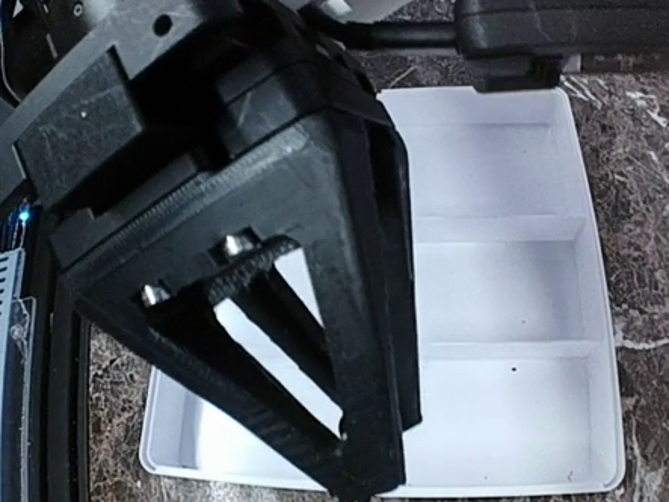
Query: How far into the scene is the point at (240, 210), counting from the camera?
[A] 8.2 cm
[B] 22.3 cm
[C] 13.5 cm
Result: [A]
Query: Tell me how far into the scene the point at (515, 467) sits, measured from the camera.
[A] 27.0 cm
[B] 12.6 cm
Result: [A]
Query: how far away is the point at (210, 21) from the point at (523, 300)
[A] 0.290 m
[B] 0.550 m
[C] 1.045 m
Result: [A]
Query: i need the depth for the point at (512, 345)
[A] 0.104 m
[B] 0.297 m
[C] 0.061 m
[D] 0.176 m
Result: [B]
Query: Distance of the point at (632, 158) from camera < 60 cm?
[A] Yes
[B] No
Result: [A]
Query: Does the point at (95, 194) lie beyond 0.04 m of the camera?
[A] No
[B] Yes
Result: [B]
